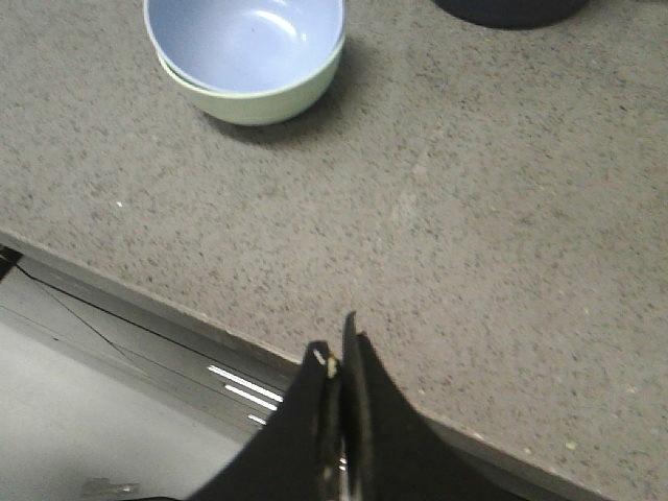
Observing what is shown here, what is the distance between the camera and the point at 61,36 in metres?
0.46

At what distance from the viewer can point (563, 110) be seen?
38.5cm

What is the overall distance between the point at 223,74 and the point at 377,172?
144 mm

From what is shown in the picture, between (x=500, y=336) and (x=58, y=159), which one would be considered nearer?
(x=500, y=336)

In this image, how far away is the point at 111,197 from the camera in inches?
14.35

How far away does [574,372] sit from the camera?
287 mm

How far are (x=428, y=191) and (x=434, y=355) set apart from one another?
0.378 feet

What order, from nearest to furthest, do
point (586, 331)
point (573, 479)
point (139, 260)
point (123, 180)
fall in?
point (573, 479), point (586, 331), point (139, 260), point (123, 180)

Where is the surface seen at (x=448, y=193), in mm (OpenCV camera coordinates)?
(80, -31, 352)

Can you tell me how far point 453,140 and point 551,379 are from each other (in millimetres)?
177

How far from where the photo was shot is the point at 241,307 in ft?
1.04

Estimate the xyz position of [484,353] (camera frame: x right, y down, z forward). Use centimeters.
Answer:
(8.8, 6.6, 29.5)

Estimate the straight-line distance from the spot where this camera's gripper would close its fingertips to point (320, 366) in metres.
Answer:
0.02

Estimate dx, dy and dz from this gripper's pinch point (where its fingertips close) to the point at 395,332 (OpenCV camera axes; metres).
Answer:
(0.035, 0.024, 0.187)

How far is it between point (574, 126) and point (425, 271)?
165 millimetres

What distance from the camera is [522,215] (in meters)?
0.34

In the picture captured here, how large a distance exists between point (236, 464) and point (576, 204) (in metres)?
0.33

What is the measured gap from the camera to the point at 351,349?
0.11 metres

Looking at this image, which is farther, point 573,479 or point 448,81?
point 448,81

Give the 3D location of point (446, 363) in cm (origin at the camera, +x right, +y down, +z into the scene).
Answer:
(6.6, 7.1, 29.3)

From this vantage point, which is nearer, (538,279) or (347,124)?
(538,279)

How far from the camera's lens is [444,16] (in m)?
0.45

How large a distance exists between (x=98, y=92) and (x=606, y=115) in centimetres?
39.3

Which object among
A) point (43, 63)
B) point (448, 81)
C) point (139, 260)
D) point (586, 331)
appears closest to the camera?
point (586, 331)

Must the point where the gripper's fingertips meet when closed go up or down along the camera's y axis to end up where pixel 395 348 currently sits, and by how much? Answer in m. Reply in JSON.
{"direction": "down", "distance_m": 0.032}

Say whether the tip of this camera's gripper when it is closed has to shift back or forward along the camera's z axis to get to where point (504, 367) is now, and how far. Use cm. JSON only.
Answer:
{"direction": "forward", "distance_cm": 17.4}

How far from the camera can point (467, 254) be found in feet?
1.07
